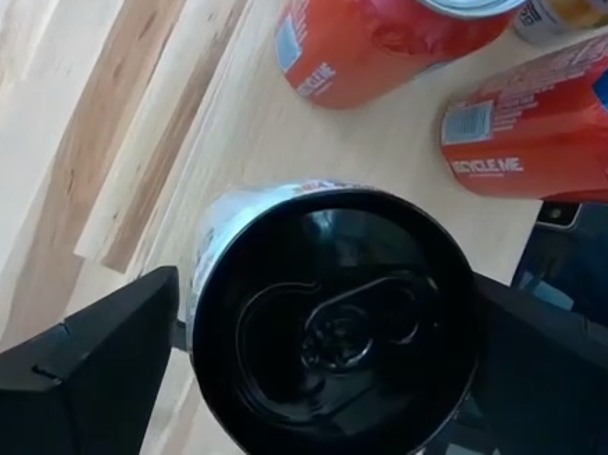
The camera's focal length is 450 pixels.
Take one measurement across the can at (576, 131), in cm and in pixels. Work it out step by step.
True size ≈ 5.9 cm
Edges: (576, 45), (576, 200)
Size in pixels = 200 − 45 = 155 px
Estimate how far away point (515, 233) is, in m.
0.260
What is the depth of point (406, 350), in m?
0.088
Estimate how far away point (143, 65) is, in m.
0.363
